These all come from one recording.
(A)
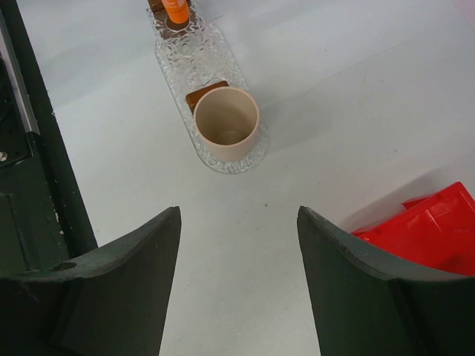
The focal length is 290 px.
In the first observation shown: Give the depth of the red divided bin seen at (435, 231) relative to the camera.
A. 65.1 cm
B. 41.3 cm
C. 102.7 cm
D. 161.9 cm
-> B.
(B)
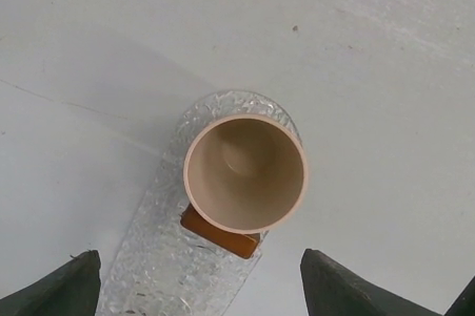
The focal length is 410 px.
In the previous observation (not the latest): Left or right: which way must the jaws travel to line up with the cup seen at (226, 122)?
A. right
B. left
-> B.
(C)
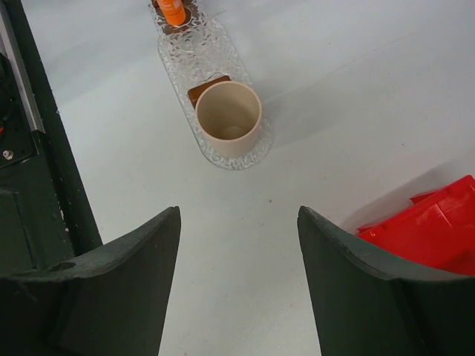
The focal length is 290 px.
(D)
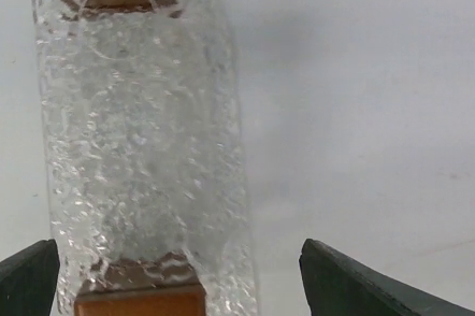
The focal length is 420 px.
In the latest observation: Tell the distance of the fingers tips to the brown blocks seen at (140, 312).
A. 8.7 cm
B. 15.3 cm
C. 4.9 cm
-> C.
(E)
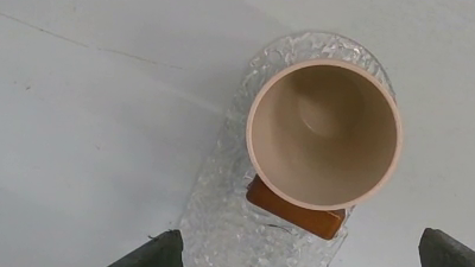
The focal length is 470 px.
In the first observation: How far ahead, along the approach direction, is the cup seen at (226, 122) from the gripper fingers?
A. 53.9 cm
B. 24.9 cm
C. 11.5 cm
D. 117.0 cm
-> B.
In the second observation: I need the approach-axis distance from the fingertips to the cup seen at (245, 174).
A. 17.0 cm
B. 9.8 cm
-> A.
